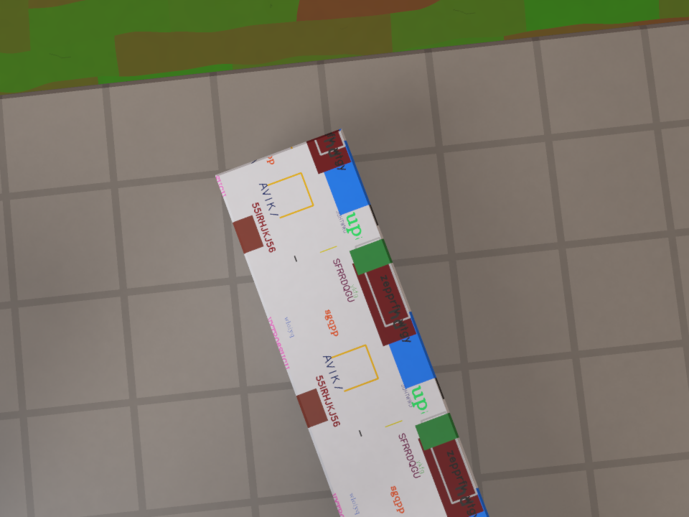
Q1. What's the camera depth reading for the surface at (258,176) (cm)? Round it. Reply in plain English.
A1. 56 centimeters.

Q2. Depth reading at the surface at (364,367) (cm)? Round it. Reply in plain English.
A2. I'd estimate 55 centimeters.

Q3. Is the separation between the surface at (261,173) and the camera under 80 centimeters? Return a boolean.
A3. True

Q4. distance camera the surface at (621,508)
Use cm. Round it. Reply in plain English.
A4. I'd estimate 58 centimeters.

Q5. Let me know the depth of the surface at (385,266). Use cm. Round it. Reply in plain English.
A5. Approximately 56 centimeters.

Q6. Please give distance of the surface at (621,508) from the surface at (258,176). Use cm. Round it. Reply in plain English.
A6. roughly 16 centimeters

